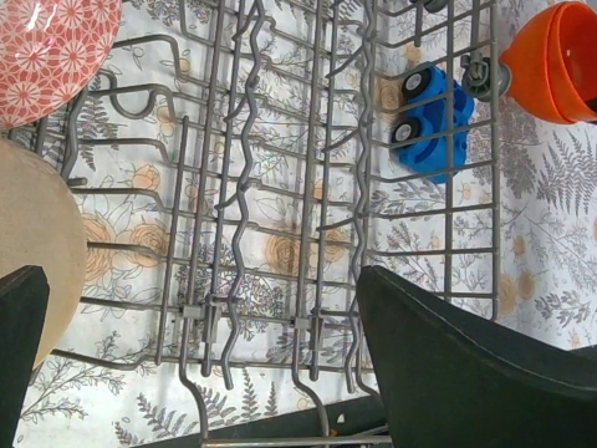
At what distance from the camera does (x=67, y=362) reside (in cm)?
27.5

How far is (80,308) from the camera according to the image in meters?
0.282

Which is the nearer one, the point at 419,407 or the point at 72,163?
the point at 419,407

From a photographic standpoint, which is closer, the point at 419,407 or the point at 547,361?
the point at 547,361

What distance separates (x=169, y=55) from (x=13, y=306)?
250 mm

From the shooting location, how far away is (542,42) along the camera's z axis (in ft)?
1.637

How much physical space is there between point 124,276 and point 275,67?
0.182 meters

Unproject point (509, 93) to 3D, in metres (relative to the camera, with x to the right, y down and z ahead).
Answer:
(0.198, -0.125, 0.541)

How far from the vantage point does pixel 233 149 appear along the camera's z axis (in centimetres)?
35.4

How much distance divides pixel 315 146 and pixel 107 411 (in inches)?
9.08

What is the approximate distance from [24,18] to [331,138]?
0.854ft

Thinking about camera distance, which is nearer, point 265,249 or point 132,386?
point 132,386

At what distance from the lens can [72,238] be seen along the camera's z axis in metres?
0.202

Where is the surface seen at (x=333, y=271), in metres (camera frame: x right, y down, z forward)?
(0.024, 0.035, 0.404)

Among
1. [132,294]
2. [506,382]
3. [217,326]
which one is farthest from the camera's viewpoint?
[217,326]

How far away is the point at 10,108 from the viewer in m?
0.206

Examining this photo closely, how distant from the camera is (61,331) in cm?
20.3

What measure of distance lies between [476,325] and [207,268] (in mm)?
247

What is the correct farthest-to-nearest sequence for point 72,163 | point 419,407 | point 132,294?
point 132,294 > point 72,163 > point 419,407

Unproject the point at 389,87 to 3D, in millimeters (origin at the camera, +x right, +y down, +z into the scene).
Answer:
(75, -114, 461)

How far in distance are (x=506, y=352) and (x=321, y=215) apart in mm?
301

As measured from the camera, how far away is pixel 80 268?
0.205 m

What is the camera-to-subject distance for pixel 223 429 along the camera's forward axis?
1.101 ft
